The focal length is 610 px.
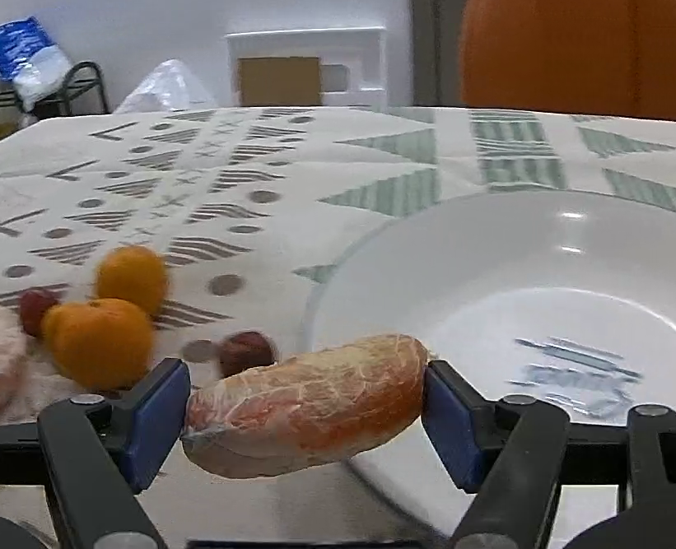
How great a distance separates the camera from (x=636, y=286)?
0.263 metres

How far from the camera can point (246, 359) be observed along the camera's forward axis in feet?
0.800

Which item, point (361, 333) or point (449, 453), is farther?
point (361, 333)

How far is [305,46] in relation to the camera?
1.655 m

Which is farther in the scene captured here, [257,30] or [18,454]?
[257,30]

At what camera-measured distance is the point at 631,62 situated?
67.5cm

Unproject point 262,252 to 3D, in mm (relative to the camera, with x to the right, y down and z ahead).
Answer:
(-40, -12, 327)

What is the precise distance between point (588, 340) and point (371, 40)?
4.995 feet

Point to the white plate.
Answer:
(659, 273)

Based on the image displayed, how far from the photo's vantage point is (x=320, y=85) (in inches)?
66.27

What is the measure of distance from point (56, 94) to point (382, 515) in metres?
1.926

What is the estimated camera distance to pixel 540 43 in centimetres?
64.1

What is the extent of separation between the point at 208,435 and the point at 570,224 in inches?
8.69

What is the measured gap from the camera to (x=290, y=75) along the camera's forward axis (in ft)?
5.516

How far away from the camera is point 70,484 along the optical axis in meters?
0.068

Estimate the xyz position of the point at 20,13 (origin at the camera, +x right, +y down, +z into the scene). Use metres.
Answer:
(-1.088, -0.883, 1.770)

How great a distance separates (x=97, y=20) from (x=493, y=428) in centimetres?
201.2

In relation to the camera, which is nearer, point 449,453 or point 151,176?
point 449,453

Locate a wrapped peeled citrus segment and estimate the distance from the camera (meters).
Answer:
[306,405], 0.123 meters
